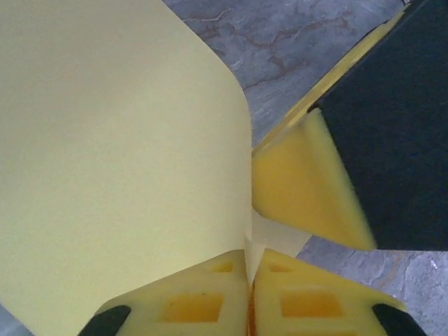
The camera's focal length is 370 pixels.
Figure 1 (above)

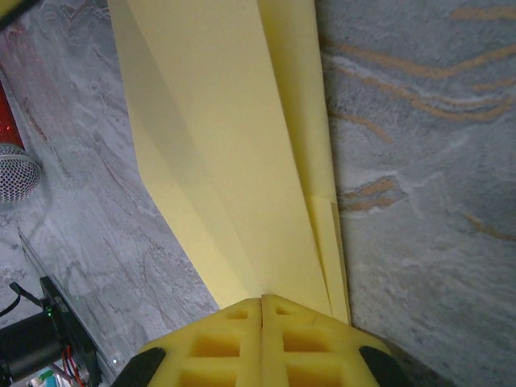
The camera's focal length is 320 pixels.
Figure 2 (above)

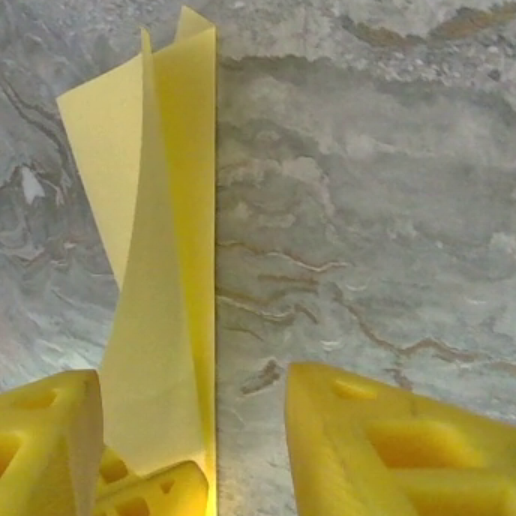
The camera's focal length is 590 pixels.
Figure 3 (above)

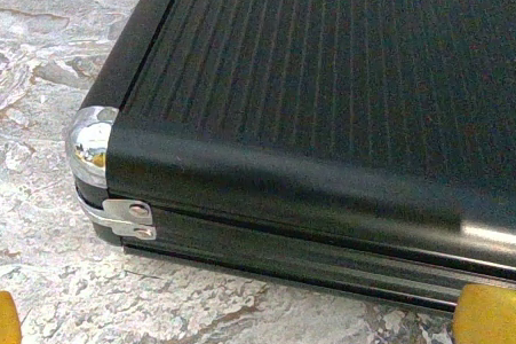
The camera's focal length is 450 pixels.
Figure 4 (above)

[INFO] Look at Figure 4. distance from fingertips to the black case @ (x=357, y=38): 0.097 m
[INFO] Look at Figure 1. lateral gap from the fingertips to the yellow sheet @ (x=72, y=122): Left 0.061 m
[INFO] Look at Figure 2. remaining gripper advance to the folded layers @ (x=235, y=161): 0.012 m
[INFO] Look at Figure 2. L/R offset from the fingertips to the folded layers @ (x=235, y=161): Left 0.008 m
